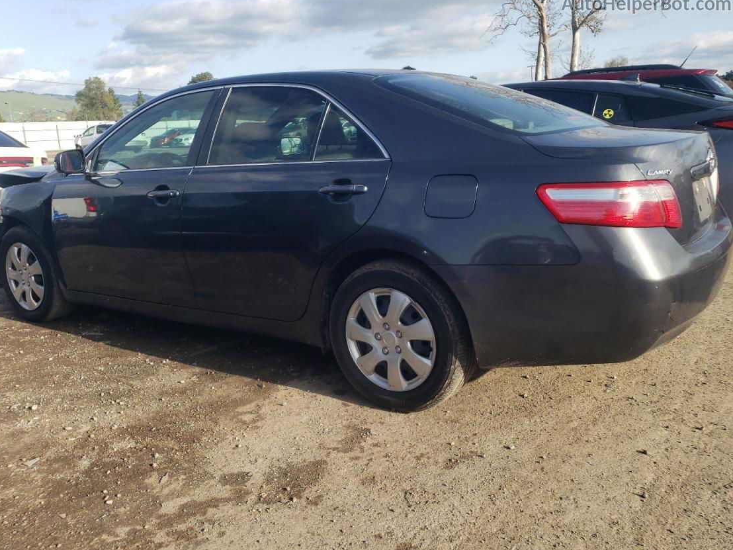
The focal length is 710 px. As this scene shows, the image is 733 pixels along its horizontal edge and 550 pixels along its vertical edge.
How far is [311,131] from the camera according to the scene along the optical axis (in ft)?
12.3

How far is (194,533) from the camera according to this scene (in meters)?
2.63

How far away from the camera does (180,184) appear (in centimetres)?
417

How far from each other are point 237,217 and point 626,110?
13.5ft

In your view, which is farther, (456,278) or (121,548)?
(456,278)

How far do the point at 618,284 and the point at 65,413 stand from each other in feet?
9.24

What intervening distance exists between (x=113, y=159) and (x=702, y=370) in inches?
150

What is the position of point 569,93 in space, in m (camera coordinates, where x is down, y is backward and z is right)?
(-1.73, -6.80, 1.93)

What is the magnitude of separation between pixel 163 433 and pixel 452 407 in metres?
1.44

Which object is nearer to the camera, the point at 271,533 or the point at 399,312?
the point at 271,533

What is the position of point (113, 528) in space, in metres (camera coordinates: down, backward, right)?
(0.95, -2.67, -0.95)

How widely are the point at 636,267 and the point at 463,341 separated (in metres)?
0.83

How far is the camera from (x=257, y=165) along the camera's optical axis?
153 inches

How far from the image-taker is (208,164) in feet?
13.5

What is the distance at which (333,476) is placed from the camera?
3.00m

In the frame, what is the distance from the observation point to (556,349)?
311 centimetres

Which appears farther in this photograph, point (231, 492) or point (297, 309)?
point (297, 309)

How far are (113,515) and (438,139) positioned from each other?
6.97 ft

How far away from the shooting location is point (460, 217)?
10.4 feet

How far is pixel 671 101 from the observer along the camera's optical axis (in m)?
6.09

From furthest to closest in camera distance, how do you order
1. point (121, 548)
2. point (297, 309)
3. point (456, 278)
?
point (297, 309), point (456, 278), point (121, 548)

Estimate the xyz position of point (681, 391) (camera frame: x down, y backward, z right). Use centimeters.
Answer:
(59, -364, 159)

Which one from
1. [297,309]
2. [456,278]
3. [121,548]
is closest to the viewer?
[121,548]
